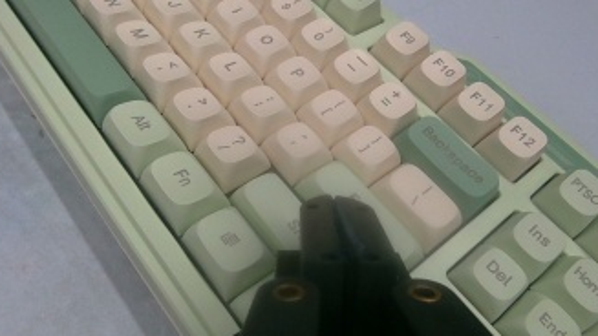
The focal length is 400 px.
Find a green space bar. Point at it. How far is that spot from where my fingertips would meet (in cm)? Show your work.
Where the fingertips would meet: pixel (332, 242), depth ≈ 11.2 cm
Green space bar: pixel (96, 77), depth ≈ 12.6 cm
Ahead = object depth - fingertip depth = 12.6 - 11.2 = 1.4 cm
Right of the fingertips ≈ -7.4 cm
Down from the fingertips ≈ -5.2 cm
Distance = √(ahead² + right² + down²) = √(1.4² + (-7.4)² + (-5.2)²) = 9.2 cm
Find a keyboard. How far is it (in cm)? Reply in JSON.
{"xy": [227, 108], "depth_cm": 13.3}
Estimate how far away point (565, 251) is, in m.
0.125
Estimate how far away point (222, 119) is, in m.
0.125
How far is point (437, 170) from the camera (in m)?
0.127
